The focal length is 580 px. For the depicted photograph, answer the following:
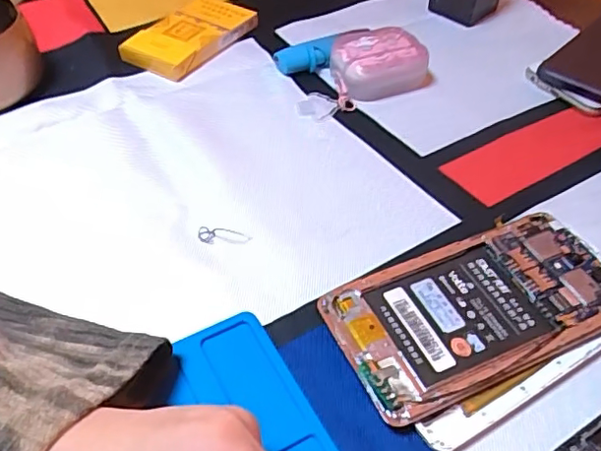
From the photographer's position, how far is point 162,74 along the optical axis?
0.432 m

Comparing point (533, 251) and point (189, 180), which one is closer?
point (533, 251)

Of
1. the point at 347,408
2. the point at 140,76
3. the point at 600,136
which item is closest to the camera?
the point at 347,408

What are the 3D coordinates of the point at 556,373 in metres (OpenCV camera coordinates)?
(0.115, 0.066, 0.263)

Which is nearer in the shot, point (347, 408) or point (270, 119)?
point (347, 408)

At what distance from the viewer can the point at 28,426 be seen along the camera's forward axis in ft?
0.625

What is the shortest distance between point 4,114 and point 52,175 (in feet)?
0.204

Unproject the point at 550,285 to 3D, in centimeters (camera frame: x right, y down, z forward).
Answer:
(12.1, 2.9, 28.4)

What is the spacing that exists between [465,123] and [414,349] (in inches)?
7.42

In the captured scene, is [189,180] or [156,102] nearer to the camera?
[189,180]

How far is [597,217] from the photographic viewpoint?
33.3 centimetres

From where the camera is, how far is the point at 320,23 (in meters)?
0.507

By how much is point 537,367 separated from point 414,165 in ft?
0.498

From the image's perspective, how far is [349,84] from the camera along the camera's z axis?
1.320 ft

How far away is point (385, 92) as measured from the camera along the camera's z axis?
16.14 inches

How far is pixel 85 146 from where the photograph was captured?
0.383m

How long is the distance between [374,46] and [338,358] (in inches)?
9.45

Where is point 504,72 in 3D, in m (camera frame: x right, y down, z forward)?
(0.150, -0.113, 0.431)

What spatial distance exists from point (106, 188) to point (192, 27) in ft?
0.545

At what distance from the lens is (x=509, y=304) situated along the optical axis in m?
0.280

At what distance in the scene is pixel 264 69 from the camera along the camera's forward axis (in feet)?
1.455

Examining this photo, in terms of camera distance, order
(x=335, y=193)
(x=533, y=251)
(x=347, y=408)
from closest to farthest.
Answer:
(x=347, y=408), (x=533, y=251), (x=335, y=193)

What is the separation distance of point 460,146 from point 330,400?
198 millimetres
